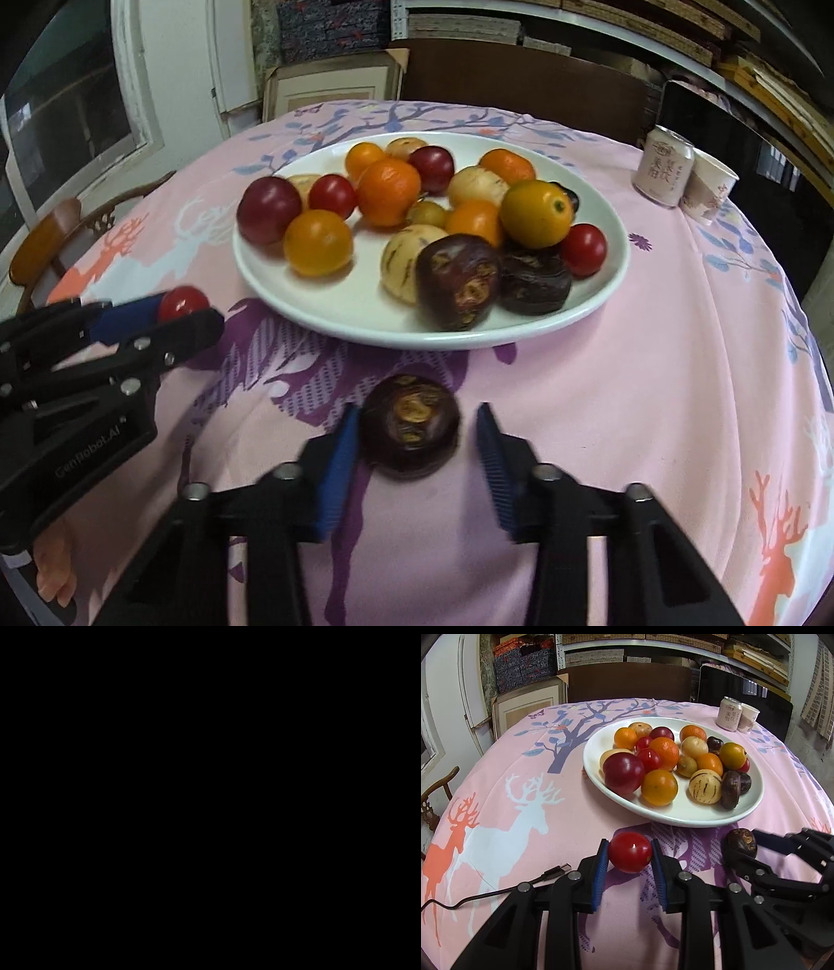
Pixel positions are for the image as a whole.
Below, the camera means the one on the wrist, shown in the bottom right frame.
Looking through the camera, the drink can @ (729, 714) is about 34.4 cm away.
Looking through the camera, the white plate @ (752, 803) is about 15.0 cm away.
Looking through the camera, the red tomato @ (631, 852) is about 10.5 cm away.
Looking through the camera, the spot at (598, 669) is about 82.0 cm away.
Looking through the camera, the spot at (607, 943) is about 9.5 cm away.
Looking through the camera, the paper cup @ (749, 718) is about 34.2 cm away.
